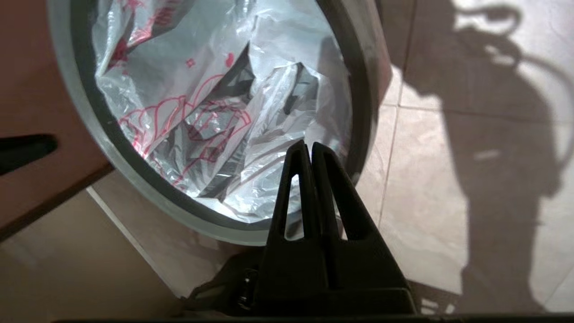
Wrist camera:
Find how much deeper the spot at pixel 115,250 is than the liner located at 188,90 in this image.
77.3cm more distance.
How much distance separates the camera from the spot at pixel 536,94?
The spot at pixel 536,94 sits about 35.4cm away.
How much distance separates the camera from the spot at pixel 140,101?
It's about 27.4cm away.
